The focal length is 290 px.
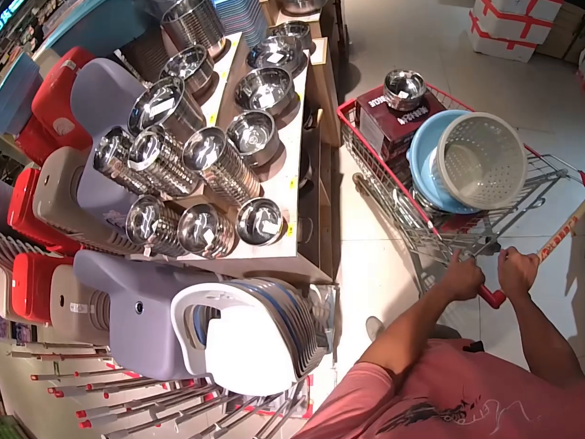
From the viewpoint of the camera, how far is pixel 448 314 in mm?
1268

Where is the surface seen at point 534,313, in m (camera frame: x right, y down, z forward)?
(0.441, 0.178, 0.380)

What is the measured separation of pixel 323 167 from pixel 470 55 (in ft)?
5.25

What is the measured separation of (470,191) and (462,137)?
0.19m

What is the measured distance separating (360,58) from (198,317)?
2.05 meters

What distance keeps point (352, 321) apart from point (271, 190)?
90.5 centimetres

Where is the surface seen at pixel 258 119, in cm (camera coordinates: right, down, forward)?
(-10.5, -27.4, 77.0)

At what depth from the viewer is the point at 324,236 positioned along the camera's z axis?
1415mm

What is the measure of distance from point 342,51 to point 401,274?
159.6 cm

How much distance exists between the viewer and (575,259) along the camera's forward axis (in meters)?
1.12

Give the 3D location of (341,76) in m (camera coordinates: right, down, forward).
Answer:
(0.288, -0.997, 1.828)

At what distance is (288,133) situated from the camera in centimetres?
88.4

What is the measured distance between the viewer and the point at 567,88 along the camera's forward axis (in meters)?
1.42

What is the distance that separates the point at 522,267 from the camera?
1.503 ft

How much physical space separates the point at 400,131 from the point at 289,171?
0.38 meters

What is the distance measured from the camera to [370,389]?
30.9 cm

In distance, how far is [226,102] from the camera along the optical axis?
866mm

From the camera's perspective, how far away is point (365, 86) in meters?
1.92
